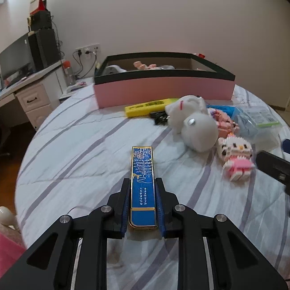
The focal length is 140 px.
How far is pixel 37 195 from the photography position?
111mm

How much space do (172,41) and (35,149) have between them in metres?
1.416

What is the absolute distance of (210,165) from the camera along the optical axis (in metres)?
0.137

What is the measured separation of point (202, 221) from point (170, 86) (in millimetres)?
212

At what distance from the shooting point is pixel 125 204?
8.3 centimetres

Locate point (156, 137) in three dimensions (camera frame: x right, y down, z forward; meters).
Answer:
(0.014, -0.009, 0.169)

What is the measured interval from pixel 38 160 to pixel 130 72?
190 millimetres

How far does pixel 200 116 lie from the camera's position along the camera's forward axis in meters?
0.136

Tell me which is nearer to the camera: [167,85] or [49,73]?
[167,85]

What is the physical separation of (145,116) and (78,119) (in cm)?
10.7

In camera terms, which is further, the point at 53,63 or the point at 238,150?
the point at 53,63

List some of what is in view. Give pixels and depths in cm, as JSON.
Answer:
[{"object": "yellow box", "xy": [148, 107], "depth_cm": 19.9}, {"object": "white plush toy", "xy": [195, 125], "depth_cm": 12.9}]

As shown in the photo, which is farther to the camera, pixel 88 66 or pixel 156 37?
pixel 88 66

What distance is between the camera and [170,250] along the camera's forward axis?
0.265ft

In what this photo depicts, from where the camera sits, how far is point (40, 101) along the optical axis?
2.537ft

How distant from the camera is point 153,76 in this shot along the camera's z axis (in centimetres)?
20.5

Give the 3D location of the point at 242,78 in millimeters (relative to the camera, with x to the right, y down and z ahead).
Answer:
(1329, -905, 1339)

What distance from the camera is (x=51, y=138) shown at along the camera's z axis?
175 millimetres
